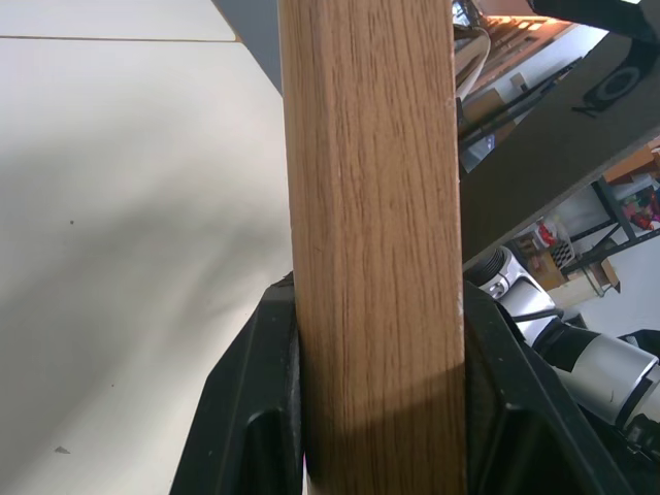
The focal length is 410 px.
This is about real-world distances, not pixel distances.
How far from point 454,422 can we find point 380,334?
0.020 m

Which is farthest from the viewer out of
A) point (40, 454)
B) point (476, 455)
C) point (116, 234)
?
point (116, 234)

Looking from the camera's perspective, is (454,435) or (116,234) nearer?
(454,435)

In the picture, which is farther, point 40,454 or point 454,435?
point 40,454

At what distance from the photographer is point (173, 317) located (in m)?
0.282

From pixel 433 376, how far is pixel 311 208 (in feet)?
0.117

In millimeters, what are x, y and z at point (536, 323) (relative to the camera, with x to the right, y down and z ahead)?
(174, 62, 334)

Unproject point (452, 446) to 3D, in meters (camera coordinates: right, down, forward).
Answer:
(0.021, 0.034, 0.068)

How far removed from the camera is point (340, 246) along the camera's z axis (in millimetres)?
69

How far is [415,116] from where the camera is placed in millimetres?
73

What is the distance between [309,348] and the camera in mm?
72

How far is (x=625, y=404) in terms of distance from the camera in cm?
28.6

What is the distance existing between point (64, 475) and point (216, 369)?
7.45 inches

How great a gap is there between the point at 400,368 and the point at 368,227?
24 mm

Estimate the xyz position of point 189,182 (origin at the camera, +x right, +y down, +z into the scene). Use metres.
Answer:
(-0.125, -0.060, 0.364)

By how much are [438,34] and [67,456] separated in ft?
0.788

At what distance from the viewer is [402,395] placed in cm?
6.8

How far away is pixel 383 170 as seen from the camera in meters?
0.071

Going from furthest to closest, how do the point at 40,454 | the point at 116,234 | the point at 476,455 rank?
the point at 116,234
the point at 40,454
the point at 476,455

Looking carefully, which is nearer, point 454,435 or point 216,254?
point 454,435

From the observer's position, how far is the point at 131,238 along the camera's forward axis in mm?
286

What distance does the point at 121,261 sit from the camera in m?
0.271

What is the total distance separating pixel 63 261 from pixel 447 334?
248mm
